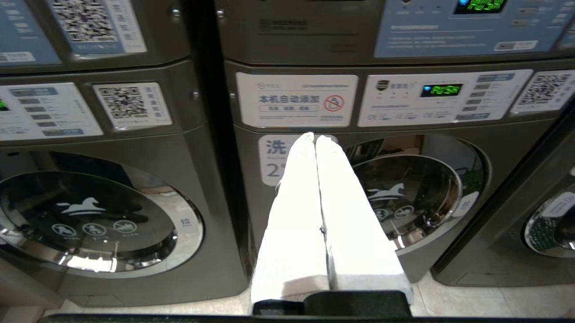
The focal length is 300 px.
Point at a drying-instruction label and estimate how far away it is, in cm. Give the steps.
Position in the image: (284, 100)
Opposite edges: (239, 99), (353, 101)
Apparent size = √((353 - 239)² + (101 - 99)²) = 114 px
Actual size ≈ 19.2 cm
Distance from the camera = focal length × actual size / apparent size = 300 × 19.2 / 114 = 50.5 cm
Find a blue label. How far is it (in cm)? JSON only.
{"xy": [27, 50], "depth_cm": 39.6}
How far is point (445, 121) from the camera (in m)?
0.543
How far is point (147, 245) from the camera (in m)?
0.821
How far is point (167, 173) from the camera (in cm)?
61.3
